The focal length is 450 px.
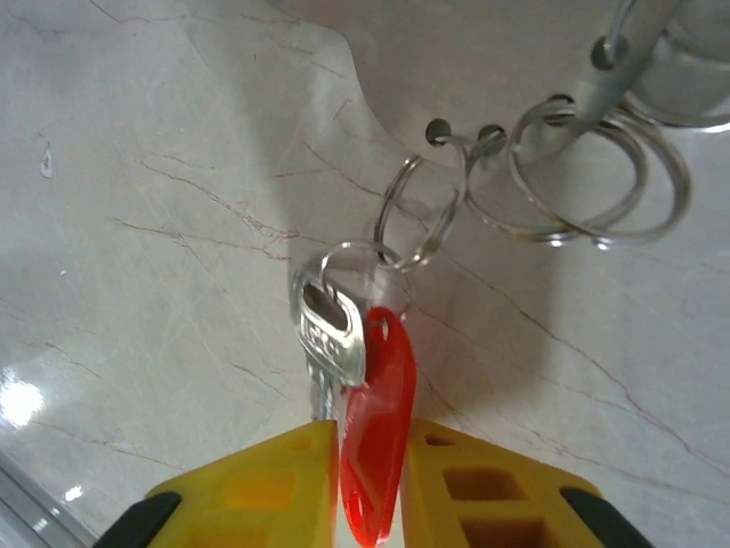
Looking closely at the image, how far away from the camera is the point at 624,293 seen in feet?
0.223

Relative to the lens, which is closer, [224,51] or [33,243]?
[224,51]

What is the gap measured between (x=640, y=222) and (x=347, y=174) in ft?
0.161

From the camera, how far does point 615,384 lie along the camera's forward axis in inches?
2.85

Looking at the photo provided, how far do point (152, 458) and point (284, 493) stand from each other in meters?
0.103

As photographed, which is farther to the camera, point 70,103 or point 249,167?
point 70,103

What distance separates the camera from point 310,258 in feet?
0.312

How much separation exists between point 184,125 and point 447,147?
6.2 cm

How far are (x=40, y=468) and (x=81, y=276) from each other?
4.96 inches

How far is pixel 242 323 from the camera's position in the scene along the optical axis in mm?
111

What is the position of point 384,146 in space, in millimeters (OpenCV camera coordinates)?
(4, -23, 80)

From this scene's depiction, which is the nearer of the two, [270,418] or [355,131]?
[355,131]

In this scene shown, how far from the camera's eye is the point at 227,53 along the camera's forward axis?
0.295 feet

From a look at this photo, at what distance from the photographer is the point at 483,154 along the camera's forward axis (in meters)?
0.072

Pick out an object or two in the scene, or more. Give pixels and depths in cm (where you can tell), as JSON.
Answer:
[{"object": "silver key", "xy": [333, 331], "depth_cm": 8.7}, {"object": "grey metal keyring", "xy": [461, 187]}]

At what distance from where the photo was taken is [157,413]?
14.3cm

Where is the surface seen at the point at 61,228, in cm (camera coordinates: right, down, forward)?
(-9.3, -1.5, 13.9)

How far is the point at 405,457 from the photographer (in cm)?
7.7
